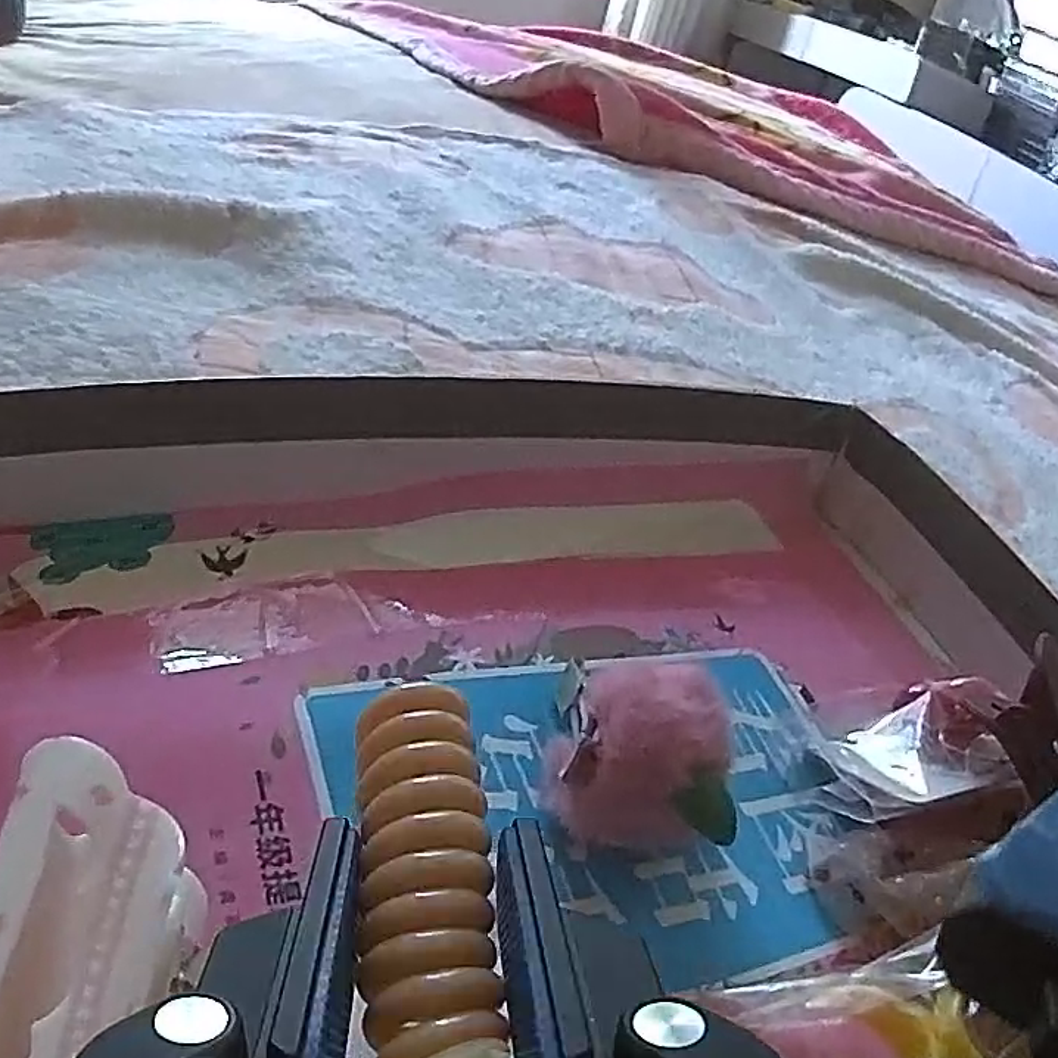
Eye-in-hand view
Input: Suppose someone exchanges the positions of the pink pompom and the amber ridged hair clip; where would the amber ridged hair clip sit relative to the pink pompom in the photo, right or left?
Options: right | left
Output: right
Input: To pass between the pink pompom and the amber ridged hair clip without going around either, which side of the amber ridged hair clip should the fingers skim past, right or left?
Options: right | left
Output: right
